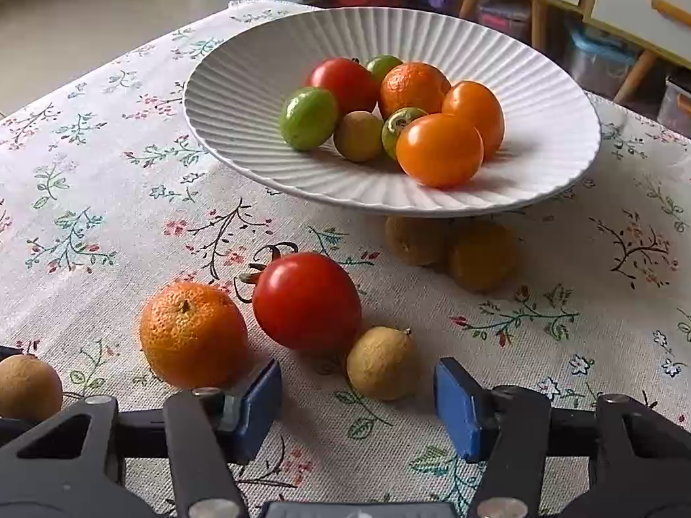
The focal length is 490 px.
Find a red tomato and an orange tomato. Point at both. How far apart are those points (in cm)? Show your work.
Red tomato: pixel (304, 299), depth ~ 15.5 cm
Orange tomato: pixel (439, 148), depth ~ 18.5 cm
Difference across the image ~ 7.4 cm
Depth difference = 18.5 - 15.5 = 3.0 cm
Distance = sqrt(difference across the image**2 + depth difference**2) = sqrt(7.4**2 + 3.0**2) = 8.0 cm
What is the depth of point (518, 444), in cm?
7.6
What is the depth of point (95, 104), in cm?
28.8
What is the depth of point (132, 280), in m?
0.19
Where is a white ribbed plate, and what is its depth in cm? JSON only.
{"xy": [235, 95], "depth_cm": 23.7}
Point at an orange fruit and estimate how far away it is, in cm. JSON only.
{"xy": [191, 329], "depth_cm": 14.3}
